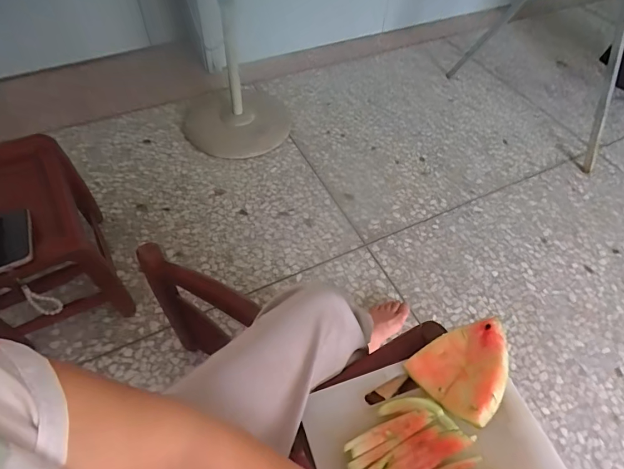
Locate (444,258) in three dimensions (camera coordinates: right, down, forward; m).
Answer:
(0.397, 0.072, 1.175)

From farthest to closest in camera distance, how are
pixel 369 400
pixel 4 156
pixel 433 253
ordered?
1. pixel 433 253
2. pixel 4 156
3. pixel 369 400

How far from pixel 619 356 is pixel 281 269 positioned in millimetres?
924

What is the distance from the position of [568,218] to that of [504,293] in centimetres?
42.1

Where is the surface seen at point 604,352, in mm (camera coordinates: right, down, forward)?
(771, 310, 1035)

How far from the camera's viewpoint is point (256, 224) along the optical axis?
48.23 inches

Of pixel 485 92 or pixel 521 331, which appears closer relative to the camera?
pixel 521 331

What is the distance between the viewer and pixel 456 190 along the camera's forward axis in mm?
1372

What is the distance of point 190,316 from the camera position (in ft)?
2.556

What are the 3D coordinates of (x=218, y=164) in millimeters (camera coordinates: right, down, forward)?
(-331, -248, 1388)

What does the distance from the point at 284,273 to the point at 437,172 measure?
680mm

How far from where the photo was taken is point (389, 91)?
171.7cm

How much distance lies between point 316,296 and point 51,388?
0.354 meters

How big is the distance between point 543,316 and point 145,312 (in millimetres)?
1079

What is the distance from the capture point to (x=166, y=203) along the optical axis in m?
1.296

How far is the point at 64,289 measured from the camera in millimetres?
1094

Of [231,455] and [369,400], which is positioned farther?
[369,400]

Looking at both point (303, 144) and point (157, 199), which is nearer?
point (157, 199)

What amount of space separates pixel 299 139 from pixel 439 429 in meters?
1.176

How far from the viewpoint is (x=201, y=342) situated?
82.9 centimetres

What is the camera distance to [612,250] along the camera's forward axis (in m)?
1.246

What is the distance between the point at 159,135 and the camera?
1521 mm

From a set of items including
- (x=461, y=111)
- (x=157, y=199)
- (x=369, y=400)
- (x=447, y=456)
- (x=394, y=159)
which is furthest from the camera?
(x=461, y=111)
